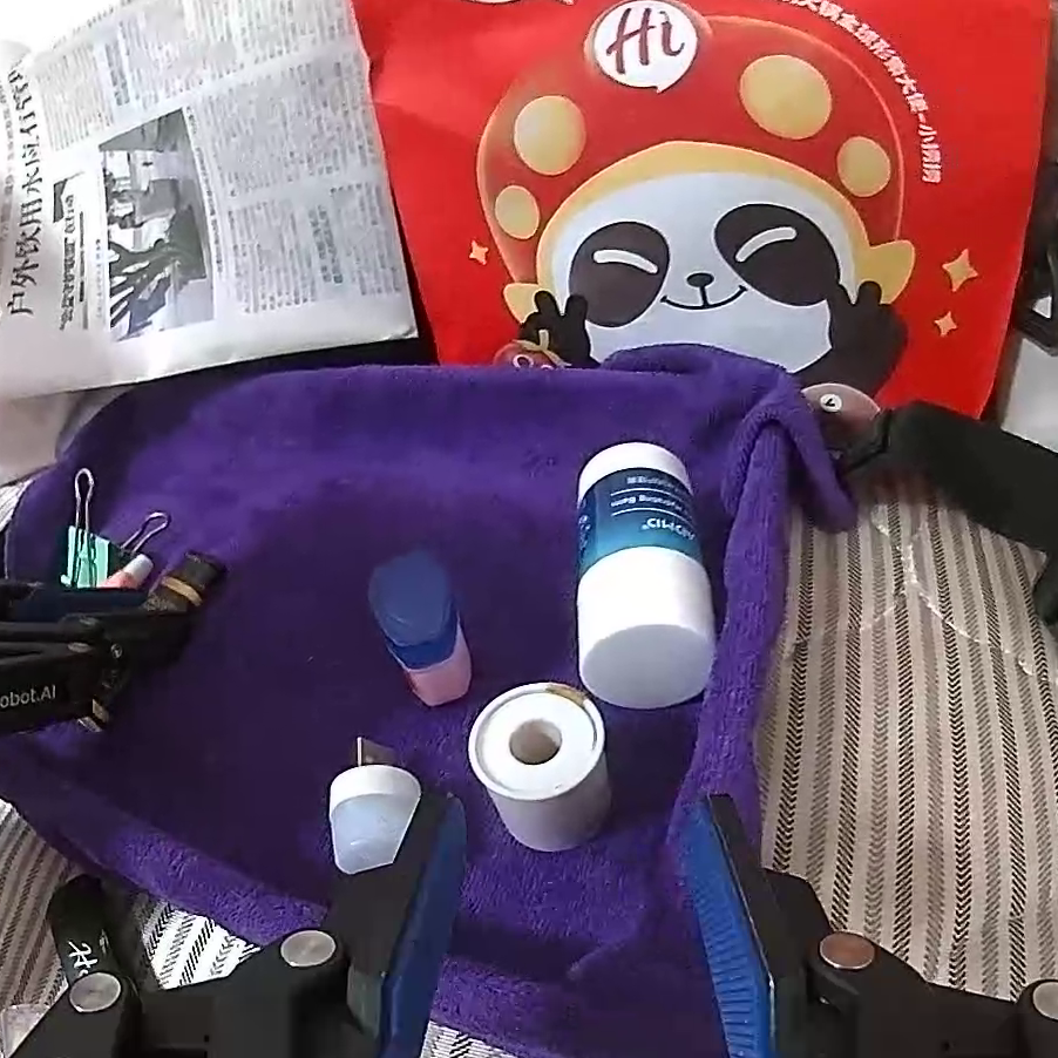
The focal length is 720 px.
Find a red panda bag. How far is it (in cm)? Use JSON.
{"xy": [727, 93], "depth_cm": 17.2}
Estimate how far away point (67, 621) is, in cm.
17.9
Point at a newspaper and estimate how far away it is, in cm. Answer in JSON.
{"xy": [181, 198], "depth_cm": 23.9}
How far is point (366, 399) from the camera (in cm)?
27.4
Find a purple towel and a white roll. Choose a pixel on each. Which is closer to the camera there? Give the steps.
Purple towel: pixel (298, 479), depth ≈ 28.3 cm
White roll: pixel (538, 739), depth ≈ 16.0 cm
Depths: 16.0 < 28.3
Closer: white roll
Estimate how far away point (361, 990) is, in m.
0.072
